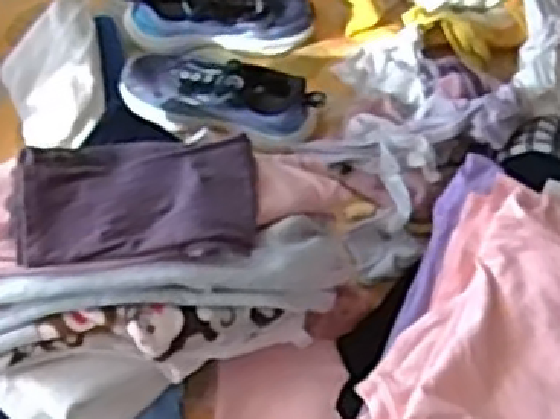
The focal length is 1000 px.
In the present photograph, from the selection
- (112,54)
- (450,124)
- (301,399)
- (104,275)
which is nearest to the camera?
(104,275)

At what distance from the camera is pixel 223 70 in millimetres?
1069

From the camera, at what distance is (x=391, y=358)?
0.871 metres

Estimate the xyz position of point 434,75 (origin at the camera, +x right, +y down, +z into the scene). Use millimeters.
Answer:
(164, -143, 1068)

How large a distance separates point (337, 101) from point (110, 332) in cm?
40.4

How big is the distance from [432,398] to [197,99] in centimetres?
42.6

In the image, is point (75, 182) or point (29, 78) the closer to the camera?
point (75, 182)

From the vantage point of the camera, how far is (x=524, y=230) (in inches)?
34.25

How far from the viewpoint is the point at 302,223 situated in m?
0.892

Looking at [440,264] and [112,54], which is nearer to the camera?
[440,264]

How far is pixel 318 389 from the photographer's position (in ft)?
3.031

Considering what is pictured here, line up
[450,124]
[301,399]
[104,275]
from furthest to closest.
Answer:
[450,124], [301,399], [104,275]

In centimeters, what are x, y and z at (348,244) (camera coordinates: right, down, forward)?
(7.1, 3.6, 103.4)

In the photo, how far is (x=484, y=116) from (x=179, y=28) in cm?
34.8

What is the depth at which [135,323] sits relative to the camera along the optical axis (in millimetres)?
827

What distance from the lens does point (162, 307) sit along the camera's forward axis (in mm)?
843

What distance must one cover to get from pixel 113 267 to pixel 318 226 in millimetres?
199

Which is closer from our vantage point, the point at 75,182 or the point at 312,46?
the point at 75,182

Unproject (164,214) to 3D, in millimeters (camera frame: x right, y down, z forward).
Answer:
(-100, 4, 859)

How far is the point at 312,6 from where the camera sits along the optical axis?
1.175 m

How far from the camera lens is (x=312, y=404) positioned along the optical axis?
0.920 metres

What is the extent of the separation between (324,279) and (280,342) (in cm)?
8.0

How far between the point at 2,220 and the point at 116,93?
0.307 metres
